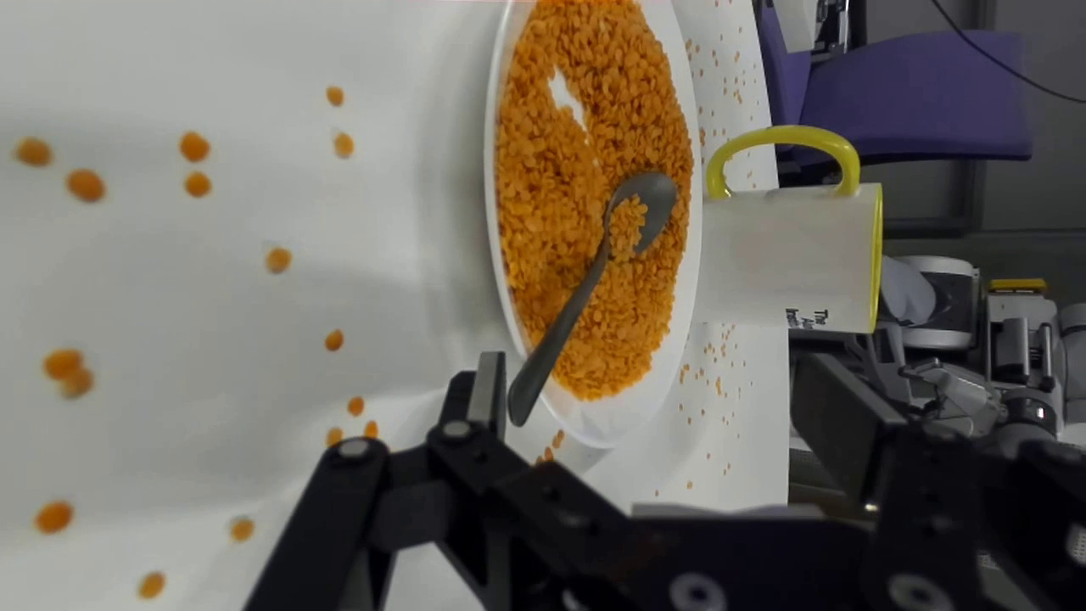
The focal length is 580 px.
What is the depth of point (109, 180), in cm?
8.8
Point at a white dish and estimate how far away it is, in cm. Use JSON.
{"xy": [597, 421], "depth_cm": 21.1}
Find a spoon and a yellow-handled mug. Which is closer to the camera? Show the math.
Spoon: at (650, 185), depth ~ 23.4 cm
Yellow-handled mug: at (790, 238), depth ~ 29.9 cm
Depths: 23.4 < 29.9
Answer: spoon
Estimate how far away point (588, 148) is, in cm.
21.0
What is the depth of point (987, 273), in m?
2.150
